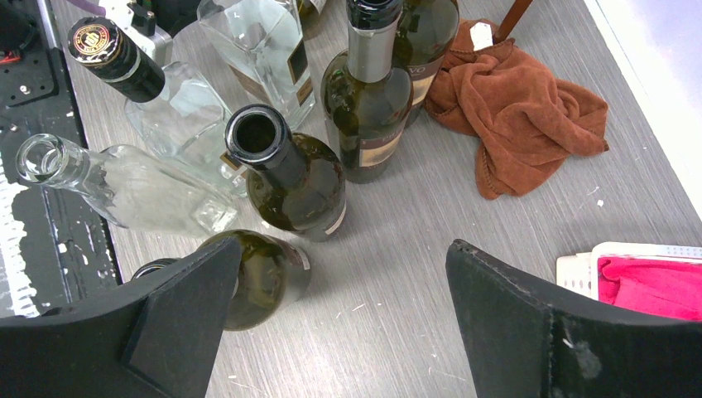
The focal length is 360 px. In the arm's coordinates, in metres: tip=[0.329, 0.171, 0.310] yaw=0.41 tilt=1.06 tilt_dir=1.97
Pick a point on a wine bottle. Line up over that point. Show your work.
Wine bottle: at (176, 111)
Where the gripper would land: (336, 263)
Gap right in the picture ~ -0.115 m
Gap up in the picture ~ 0.101 m
Picture right, in the arm's axes = (cos(yaw), sin(yaw)) = (cos(0.41), sin(0.41)) = (0.917, 0.399)
Picture up, in the arm's axes = (-sin(yaw), cos(yaw)) = (-0.399, 0.917)
Move = gap right * picture right + gap up * picture up = -0.115 * (0.917, 0.399) + 0.101 * (-0.399, 0.917) = (-0.146, 0.047) m
Goal = tip + move = (0.329, 0.171) + (-0.146, 0.047) = (0.183, 0.218) m
Distance to move = sqrt((-0.146)**2 + 0.047**2) = 0.153 m
Already lined up (within 0.02 m)? 0.153 >= 0.02, so no
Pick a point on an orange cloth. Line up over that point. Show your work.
Orange cloth: at (498, 99)
Where the gripper would land: (336, 263)
Gap right in the picture ~ 0.189 m
Gap up in the picture ~ 0.189 m
Picture right, in the arm's axes = (cos(yaw), sin(yaw)) = (cos(0.41), sin(0.41)) = (0.917, 0.399)
Picture up, in the arm's axes = (-sin(yaw), cos(yaw)) = (-0.399, 0.917)
Move = gap right * picture right + gap up * picture up = 0.189 * (0.917, 0.399) + 0.189 * (-0.399, 0.917) = (0.098, 0.249) m
Goal = tip + move = (0.329, 0.171) + (0.098, 0.249) = (0.427, 0.420) m
Distance to move = sqrt(0.098**2 + 0.249**2) = 0.268 m
Already lined up (within 0.02 m)? 0.268 >= 0.02, so no
